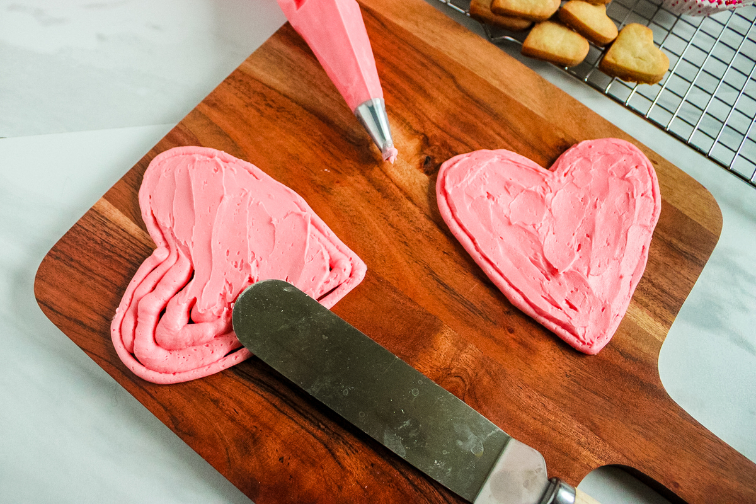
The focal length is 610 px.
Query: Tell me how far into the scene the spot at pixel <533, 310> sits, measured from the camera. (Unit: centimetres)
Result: 28.4 cm
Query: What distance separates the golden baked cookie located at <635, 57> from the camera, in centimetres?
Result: 32.2 cm
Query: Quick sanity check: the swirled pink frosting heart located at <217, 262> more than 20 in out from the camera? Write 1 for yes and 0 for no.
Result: 0
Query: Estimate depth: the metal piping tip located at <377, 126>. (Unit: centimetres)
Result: 29.6 cm
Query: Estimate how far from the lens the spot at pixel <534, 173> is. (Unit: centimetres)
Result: 30.2 cm
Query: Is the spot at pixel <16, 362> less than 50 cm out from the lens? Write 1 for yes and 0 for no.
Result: 1
